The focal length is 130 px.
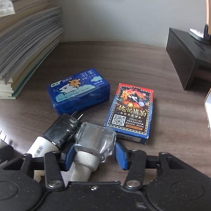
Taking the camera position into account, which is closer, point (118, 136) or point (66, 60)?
point (118, 136)

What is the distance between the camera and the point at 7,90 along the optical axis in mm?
221

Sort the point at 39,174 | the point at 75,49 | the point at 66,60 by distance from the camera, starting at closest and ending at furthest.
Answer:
the point at 39,174
the point at 66,60
the point at 75,49

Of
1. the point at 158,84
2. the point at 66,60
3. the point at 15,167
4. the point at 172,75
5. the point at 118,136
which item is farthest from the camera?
the point at 66,60

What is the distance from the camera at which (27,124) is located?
7.56 inches

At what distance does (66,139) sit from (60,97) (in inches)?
2.47

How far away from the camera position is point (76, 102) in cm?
18.8

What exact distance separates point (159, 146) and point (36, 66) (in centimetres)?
32.5

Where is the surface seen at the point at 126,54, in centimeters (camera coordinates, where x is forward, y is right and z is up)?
(33.3, 5.8, 13.6)

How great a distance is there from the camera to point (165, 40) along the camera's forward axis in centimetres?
36.1

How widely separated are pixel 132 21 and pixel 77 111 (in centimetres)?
33.0

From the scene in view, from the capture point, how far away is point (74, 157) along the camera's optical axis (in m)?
0.12

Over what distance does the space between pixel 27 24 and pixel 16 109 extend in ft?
0.62

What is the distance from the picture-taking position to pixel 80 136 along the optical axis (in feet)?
0.44

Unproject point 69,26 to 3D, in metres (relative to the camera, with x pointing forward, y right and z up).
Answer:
(0.382, -0.114, 0.270)

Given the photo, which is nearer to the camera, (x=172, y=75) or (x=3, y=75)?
(x=3, y=75)

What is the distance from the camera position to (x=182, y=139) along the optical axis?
0.17m

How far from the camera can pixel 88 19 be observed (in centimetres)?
35.9

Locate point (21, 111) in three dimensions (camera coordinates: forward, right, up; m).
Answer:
(0.211, -0.155, -0.009)

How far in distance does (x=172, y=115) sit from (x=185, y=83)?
86 millimetres

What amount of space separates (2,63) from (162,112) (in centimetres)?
29.4

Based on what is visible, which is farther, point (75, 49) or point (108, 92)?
point (75, 49)

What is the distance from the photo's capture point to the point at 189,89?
24.0cm
